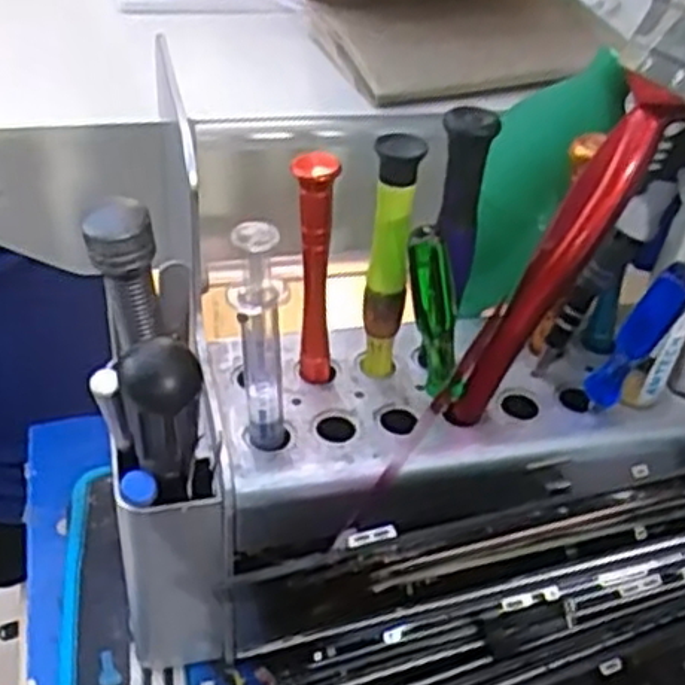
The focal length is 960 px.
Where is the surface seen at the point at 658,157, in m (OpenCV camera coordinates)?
(0.093, -0.055, 0.280)

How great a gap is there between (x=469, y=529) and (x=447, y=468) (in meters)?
0.020

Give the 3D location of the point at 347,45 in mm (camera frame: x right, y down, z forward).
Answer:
(3, -138, 447)

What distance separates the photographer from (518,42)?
43.3cm

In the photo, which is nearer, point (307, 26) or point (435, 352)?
point (435, 352)

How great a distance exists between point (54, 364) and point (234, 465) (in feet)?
1.831

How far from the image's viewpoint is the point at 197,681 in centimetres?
32.4

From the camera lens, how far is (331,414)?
302mm

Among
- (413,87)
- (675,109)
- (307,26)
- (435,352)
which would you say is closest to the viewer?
(675,109)

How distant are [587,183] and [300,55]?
0.241m

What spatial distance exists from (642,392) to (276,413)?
12.0 centimetres

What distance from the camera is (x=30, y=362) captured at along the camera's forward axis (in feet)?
2.600

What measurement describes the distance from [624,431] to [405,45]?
215 millimetres

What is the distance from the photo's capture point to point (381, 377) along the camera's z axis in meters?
0.319

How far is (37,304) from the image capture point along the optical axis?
77.0 centimetres

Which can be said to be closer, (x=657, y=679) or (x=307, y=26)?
(x=657, y=679)

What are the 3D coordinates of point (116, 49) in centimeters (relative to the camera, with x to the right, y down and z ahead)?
(-15.2, -19.8, 66.0)

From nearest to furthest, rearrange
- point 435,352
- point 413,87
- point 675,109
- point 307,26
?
point 675,109 → point 435,352 → point 413,87 → point 307,26

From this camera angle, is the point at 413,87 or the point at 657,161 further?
the point at 413,87

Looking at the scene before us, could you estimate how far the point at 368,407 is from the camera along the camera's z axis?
30.6 centimetres

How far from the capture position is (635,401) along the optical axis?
0.311 meters

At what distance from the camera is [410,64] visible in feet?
1.403

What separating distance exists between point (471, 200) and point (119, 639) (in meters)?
0.191
